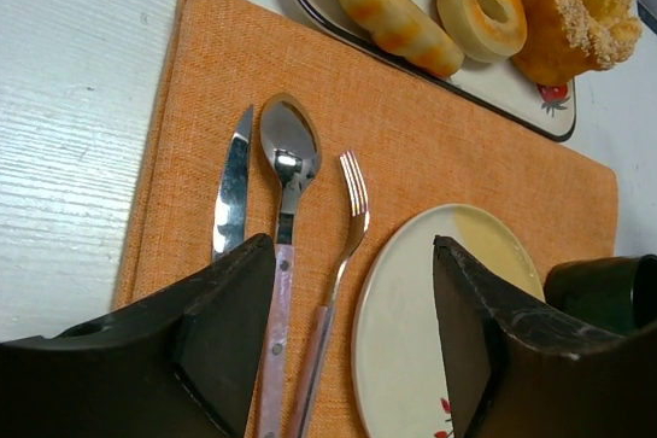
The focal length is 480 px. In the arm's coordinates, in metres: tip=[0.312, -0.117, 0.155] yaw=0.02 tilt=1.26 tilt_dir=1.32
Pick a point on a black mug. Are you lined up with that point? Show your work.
Black mug: at (615, 293)
Where the gripper would land if lowered vertically: (196, 277)
Gap right in the picture ≈ 0.309 m
Gap up in the picture ≈ 0.001 m
Picture right, in the arm's axes = (cos(yaw), sin(yaw)) = (cos(0.02), sin(0.02)) = (1.000, 0.020)
Picture up, in the arm's axes = (-sin(yaw), cos(yaw)) = (-0.020, 1.000)
Move = gap right × picture right + gap up × picture up = 0.309 × (1.000, 0.020) + 0.001 × (-0.020, 1.000) = (0.309, 0.007) m
Target = tip + move = (0.312, -0.117) + (0.309, 0.007) = (0.621, -0.110) m
Length of the move = √(0.309² + 0.007²) = 0.309 m
Lined up (within 0.02 m)? 0.309 ≥ 0.02, so no
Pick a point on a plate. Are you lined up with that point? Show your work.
Plate: at (398, 374)
Where the gripper would land if lowered vertically: (196, 277)
Gap right in the picture ≈ 0.136 m
Gap up in the picture ≈ -0.056 m
Picture right, in the arm's axes = (cos(yaw), sin(yaw)) = (cos(0.02), sin(0.02)) = (1.000, 0.020)
Picture up, in the arm's axes = (-sin(yaw), cos(yaw)) = (-0.020, 1.000)
Move = gap right × picture right + gap up × picture up = 0.136 × (1.000, 0.020) + (-0.056) × (-0.020, 1.000) = (0.137, -0.053) m
Target = tip + move = (0.312, -0.117) + (0.137, -0.053) = (0.449, -0.170) m
Length of the move = √(0.137² + (-0.053)²) = 0.147 m
Lined up (within 0.02 m)? 0.147 ≥ 0.02, so no
